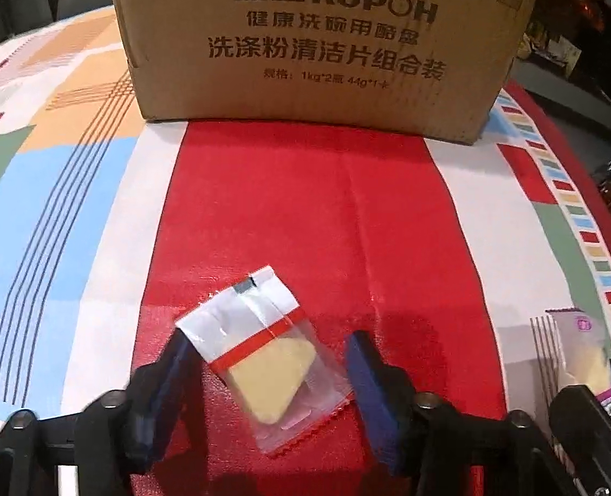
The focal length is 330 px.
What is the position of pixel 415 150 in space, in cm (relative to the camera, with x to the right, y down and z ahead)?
(7.2, -6.3, 20.1)

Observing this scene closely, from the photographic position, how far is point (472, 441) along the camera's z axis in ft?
0.213

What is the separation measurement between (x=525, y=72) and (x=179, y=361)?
2.359 meters

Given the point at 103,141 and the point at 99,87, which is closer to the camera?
the point at 103,141

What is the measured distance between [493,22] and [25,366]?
11.34 inches

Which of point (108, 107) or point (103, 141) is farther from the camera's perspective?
point (108, 107)

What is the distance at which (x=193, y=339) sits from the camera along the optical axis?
0.359 ft

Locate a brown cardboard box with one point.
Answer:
[318, 19]

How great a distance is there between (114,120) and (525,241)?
28.1 cm

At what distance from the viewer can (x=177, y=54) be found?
0.152 metres

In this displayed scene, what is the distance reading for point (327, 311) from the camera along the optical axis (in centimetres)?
13.4

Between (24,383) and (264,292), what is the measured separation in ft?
0.379

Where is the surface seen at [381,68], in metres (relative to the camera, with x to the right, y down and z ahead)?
(0.045, -0.100, 0.165)

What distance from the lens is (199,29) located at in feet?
0.460

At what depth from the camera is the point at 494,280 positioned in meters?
0.151

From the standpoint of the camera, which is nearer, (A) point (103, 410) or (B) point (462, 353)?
(A) point (103, 410)

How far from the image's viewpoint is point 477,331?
135 millimetres

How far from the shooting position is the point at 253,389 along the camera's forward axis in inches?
4.24
